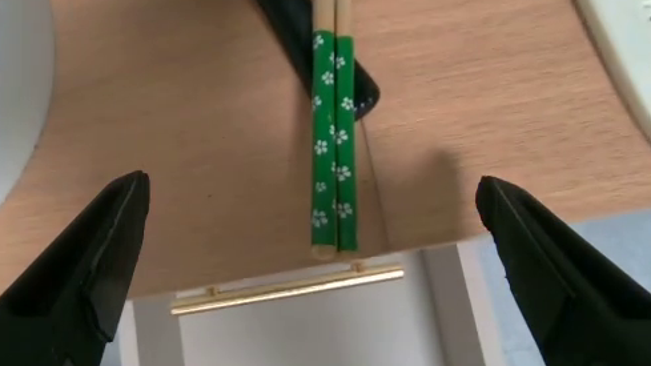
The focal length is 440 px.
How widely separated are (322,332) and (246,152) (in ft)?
1.340

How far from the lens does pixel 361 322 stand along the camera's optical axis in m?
0.540

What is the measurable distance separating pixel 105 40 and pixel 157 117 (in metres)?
0.044

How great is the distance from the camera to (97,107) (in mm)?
179

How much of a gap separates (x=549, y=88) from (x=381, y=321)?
16.12 inches

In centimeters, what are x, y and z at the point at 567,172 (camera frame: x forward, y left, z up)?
(18.1, -9.5, 0.4)

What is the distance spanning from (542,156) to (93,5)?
20.2cm

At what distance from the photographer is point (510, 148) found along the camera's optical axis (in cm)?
18.3

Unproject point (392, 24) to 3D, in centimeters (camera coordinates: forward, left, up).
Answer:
(19.9, -2.9, 7.0)

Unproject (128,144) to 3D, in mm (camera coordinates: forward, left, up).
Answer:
(177, 83, 16)

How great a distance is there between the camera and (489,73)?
0.193 m

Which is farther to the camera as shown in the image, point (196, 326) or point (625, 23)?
point (196, 326)

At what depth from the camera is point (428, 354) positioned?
1.750ft

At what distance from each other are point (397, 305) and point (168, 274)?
1.403 ft

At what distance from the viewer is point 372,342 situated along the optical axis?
0.534 meters

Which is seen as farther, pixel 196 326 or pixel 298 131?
pixel 196 326

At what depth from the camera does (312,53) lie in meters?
0.176

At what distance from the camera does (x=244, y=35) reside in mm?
189

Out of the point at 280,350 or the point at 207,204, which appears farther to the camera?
the point at 280,350

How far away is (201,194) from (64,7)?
10.8 cm

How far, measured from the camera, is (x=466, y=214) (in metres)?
0.174
